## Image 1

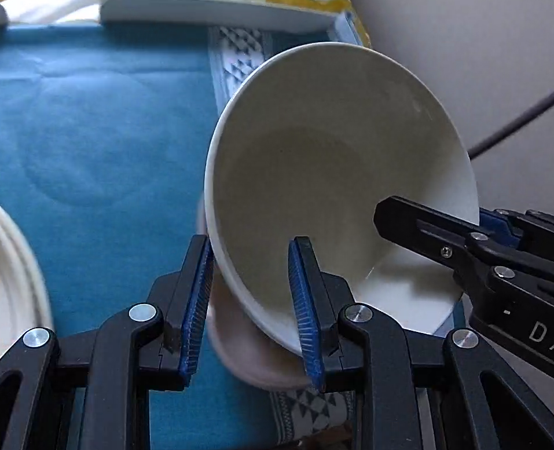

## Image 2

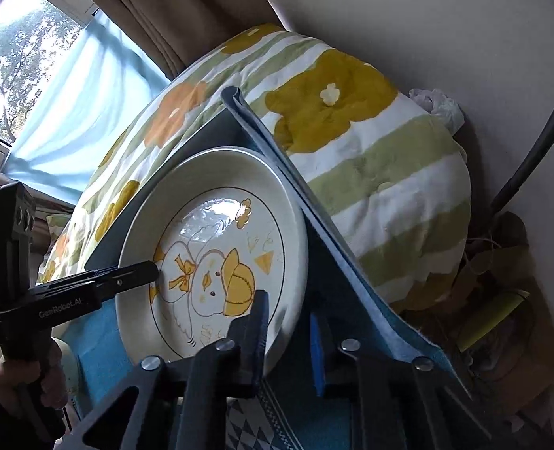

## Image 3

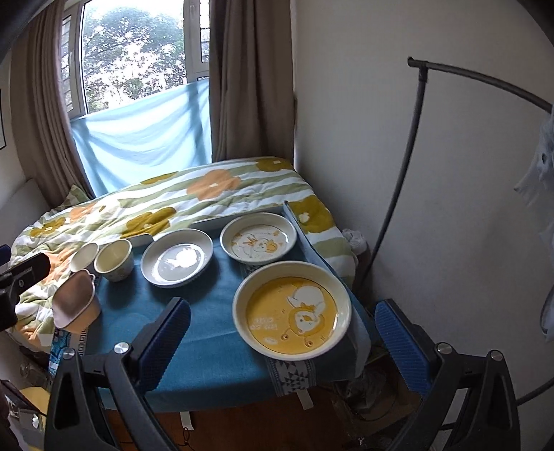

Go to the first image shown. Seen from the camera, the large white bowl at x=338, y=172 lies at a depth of 14.4cm.
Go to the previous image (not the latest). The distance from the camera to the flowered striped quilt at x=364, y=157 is 33.9cm.
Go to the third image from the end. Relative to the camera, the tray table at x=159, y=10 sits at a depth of 28.5cm.
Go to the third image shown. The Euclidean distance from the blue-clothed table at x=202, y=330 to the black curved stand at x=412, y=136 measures 57.9cm.
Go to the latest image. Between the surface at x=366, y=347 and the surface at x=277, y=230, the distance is 33.8cm.
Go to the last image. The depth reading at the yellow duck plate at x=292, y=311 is 35.4cm.
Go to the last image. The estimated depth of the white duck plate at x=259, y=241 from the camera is 51.9cm.
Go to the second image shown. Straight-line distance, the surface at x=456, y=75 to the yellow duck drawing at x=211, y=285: 54.1cm.
